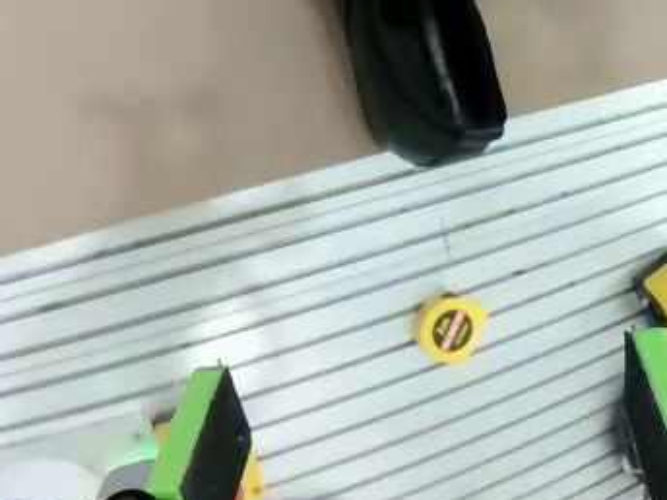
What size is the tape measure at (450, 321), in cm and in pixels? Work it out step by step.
Physical span ≈ 6.1 cm
Edge pixels: (438, 359), (459, 296)
Span in the image = √((459 − 438)² + (359 − 296)²) = 66 px
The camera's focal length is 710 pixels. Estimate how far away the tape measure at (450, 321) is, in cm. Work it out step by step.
Depth = focal length × physical span / span in the image = 710 × 6.1 / 66 = 65.6 cm
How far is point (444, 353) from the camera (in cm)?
62.4
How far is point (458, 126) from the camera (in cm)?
40.4
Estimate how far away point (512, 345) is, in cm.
67.3
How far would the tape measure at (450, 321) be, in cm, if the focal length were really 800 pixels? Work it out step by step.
Depth = focal length × physical span / span in the image = 800 × 6.1 / 66 = 73.9 cm
